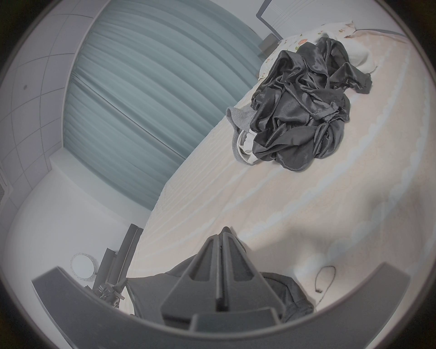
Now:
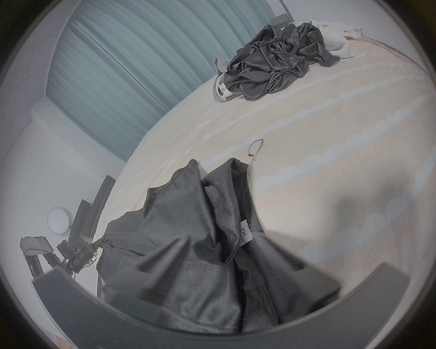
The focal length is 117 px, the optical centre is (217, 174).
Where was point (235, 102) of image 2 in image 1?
[270, 170]
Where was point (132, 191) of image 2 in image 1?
[158, 268]
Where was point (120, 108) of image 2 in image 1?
[138, 160]
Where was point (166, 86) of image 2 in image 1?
[178, 135]
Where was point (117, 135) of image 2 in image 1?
[138, 185]
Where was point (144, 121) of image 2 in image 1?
[162, 170]
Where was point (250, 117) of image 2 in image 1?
[304, 211]
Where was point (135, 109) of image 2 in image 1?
[152, 160]
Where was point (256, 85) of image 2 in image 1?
[298, 149]
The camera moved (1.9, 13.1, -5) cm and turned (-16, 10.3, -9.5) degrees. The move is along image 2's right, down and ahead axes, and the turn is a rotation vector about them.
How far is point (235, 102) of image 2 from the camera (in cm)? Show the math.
In image 1: (270, 170)
Lens distortion: too large to triangulate
Depth by eye ≈ 27.2 cm
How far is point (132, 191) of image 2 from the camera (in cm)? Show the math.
In image 1: (158, 268)
Lens distortion: too large to triangulate
Depth by eye ≈ 40.3 cm
